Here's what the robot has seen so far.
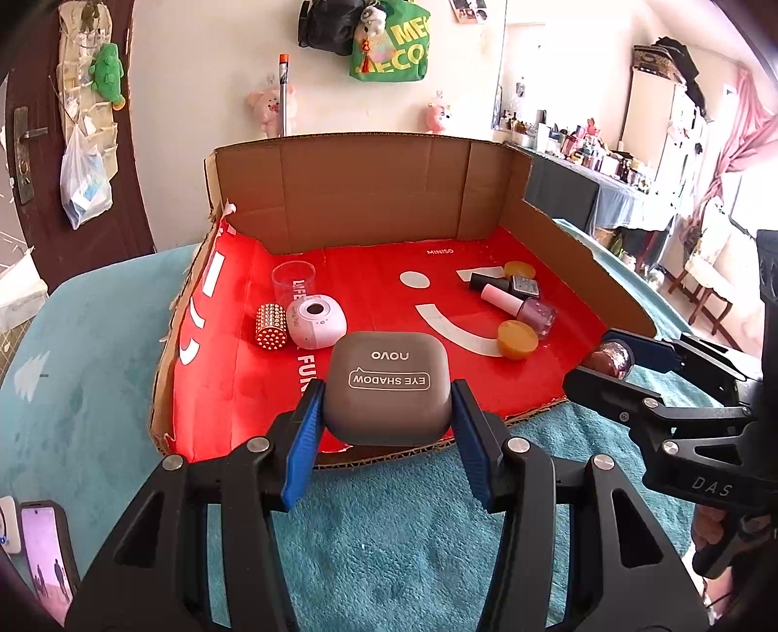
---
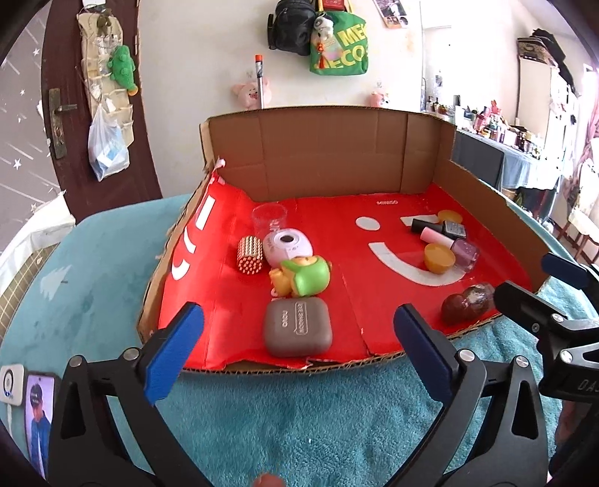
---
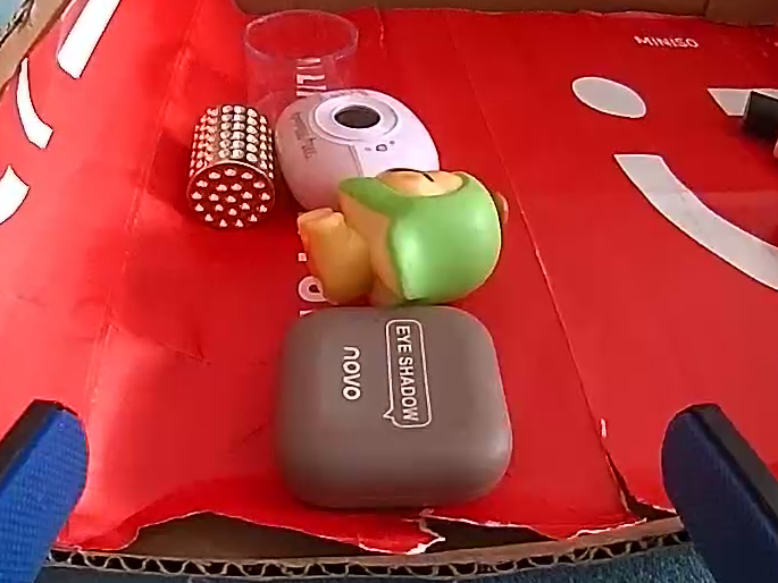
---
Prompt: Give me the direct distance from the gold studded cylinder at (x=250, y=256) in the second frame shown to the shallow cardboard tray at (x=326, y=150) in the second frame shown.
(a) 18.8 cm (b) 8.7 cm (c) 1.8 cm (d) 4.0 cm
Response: (a) 18.8 cm

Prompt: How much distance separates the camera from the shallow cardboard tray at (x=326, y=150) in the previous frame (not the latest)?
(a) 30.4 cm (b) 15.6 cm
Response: (a) 30.4 cm

